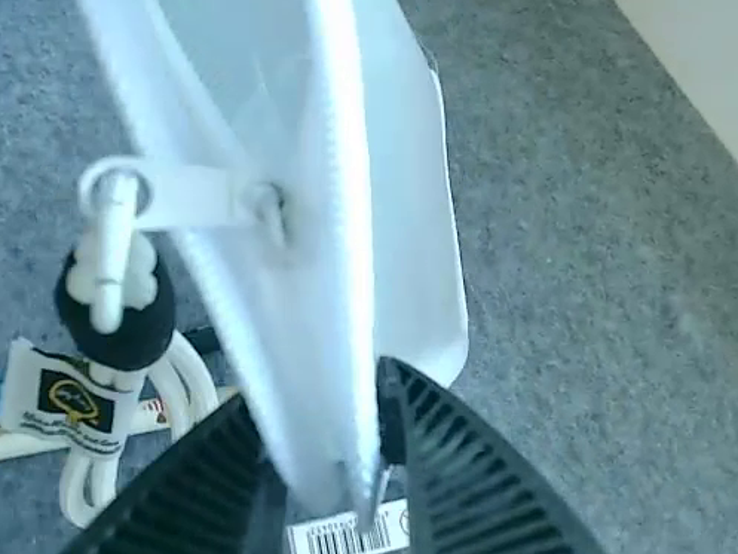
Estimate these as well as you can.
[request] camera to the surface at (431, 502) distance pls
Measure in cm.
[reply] about 8.9 cm
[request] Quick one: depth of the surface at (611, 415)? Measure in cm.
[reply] about 30.1 cm
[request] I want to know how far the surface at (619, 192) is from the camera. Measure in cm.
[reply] about 36.4 cm
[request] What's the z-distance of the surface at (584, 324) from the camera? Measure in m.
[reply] about 0.317 m
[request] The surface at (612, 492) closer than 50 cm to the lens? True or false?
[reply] true
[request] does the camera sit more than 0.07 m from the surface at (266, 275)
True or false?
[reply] true
